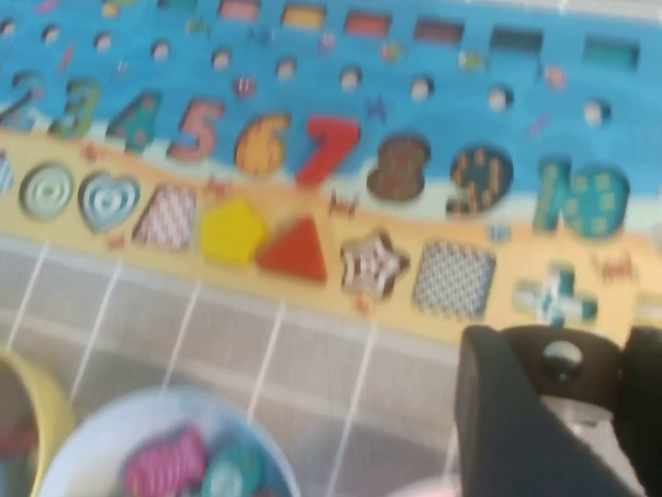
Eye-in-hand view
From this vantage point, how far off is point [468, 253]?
12 in.
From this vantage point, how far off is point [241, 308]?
13 in.
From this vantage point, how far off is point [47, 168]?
15 in.
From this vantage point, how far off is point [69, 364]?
13 in.
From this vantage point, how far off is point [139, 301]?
13 in.
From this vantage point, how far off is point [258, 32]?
14 in.
